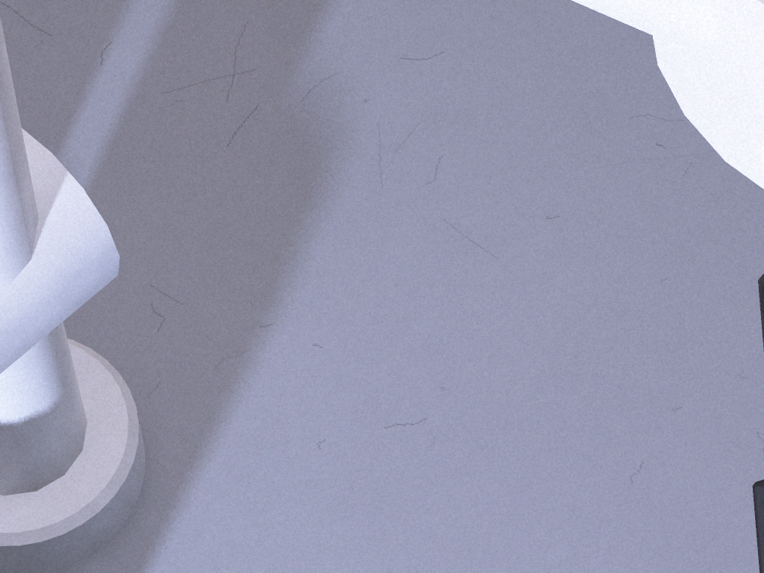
Operator: Where along the depth axis is the spot at pixel (643, 400), counting from the camera?
Robot: 1.197 meters.
Operator: Where along the depth axis is the spot at pixel (763, 301), counting from the camera?
Robot: 0.768 meters.
Operator: Where along the depth axis is the spot at pixel (44, 466), counting from the camera?
Robot: 1.131 meters.
